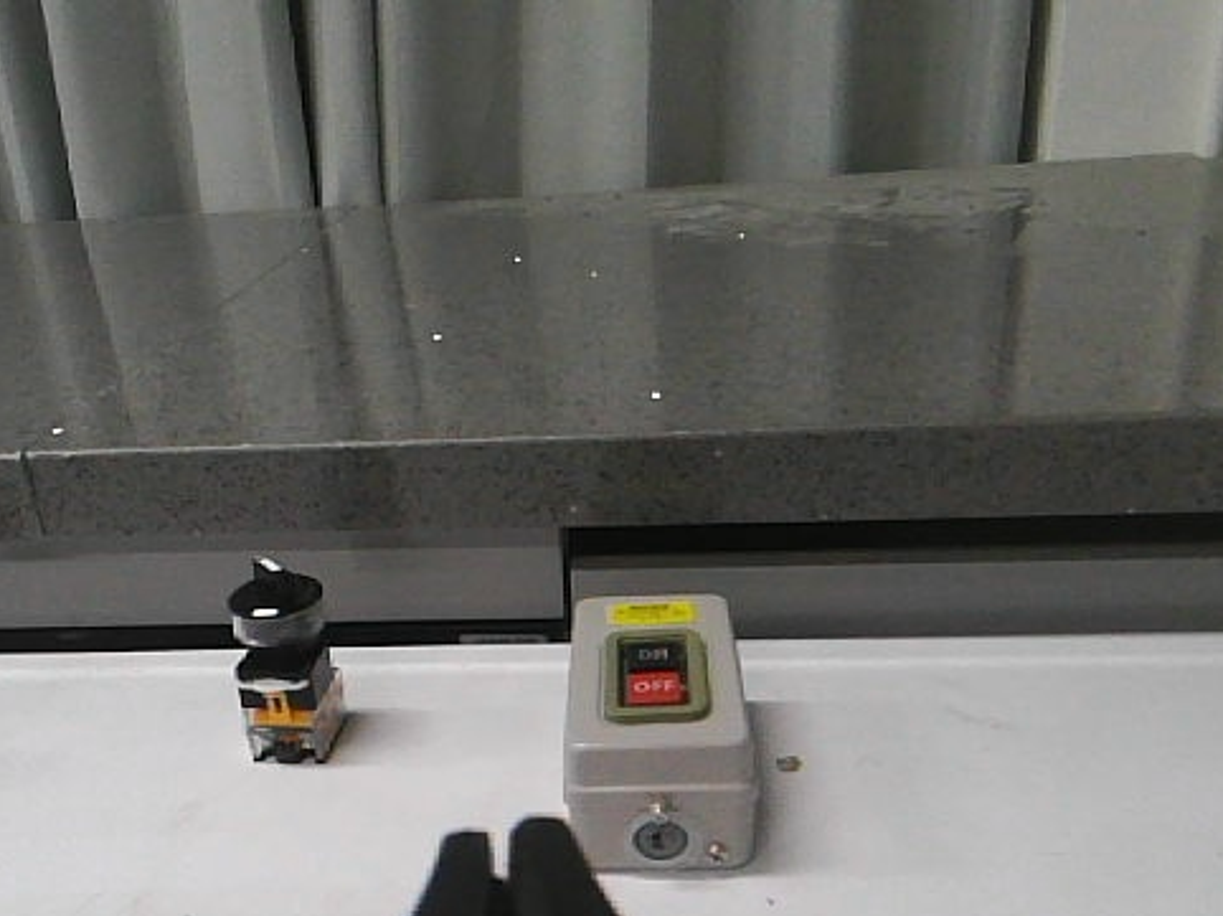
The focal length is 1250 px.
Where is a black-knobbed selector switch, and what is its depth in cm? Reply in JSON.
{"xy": [277, 666], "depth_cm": 45.1}
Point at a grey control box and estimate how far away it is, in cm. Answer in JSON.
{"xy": [658, 729], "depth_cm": 38.3}
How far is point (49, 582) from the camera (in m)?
0.560
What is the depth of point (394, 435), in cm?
51.2
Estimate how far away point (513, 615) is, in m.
0.548
